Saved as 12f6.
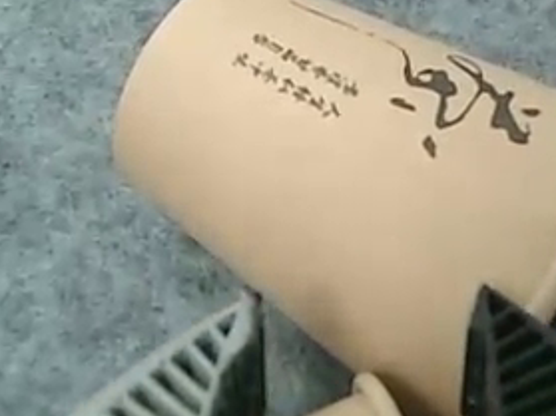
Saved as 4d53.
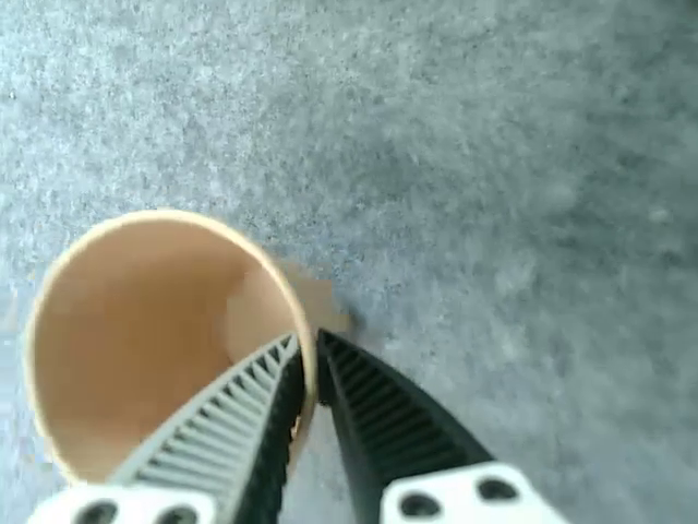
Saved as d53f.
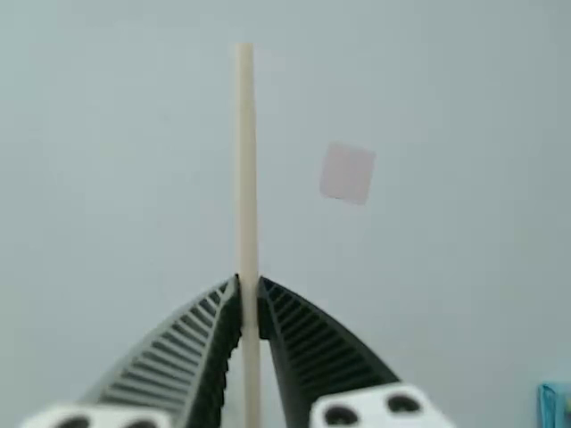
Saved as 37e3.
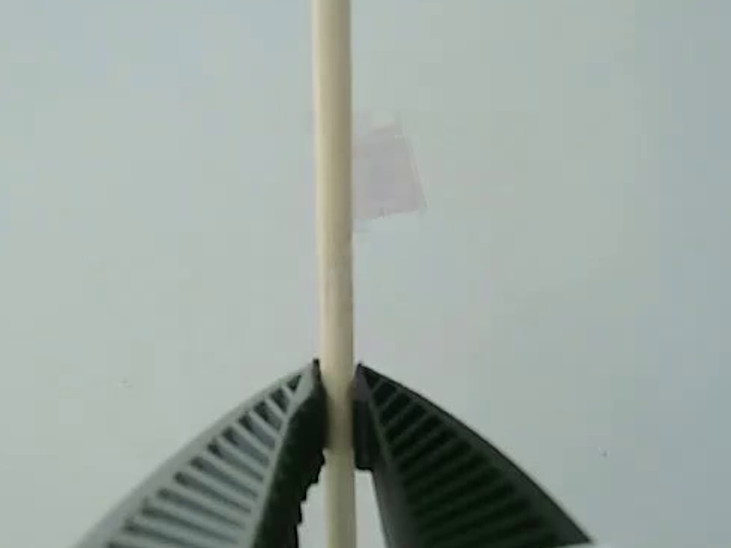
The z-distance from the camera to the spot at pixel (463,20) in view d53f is 363 millimeters.
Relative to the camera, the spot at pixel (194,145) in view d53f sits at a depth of 356 millimeters.
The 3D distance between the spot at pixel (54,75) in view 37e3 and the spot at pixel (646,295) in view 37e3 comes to 374 millimeters.
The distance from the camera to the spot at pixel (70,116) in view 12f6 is 227 millimeters.
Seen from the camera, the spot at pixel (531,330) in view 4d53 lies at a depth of 198 millimeters.
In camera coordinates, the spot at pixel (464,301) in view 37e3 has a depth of 416 millimeters.
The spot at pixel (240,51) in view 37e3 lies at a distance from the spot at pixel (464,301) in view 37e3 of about 196 millimeters.
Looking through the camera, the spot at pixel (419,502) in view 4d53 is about 74 millimeters away.
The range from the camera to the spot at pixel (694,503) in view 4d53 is 187 millimeters.
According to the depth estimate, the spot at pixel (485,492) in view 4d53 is 76 millimeters from the camera.
